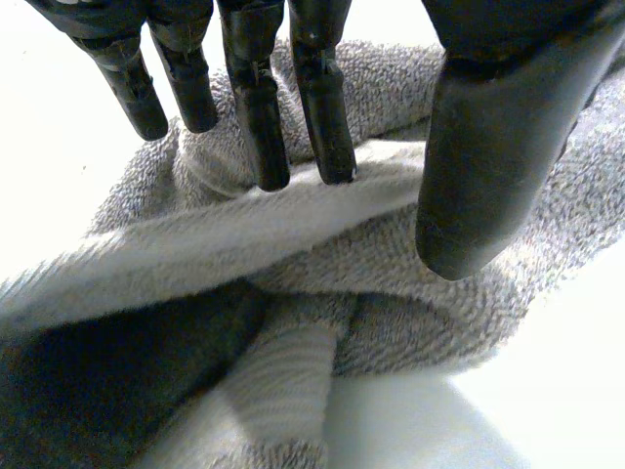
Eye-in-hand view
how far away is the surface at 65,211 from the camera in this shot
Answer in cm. Around 59.0 cm.
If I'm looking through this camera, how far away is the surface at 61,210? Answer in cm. Around 58.7 cm.
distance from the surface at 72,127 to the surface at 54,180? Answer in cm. Around 8.4 cm.
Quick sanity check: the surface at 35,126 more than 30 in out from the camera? No.
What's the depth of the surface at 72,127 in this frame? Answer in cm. Around 56.8 cm.
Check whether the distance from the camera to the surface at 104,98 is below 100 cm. Yes.
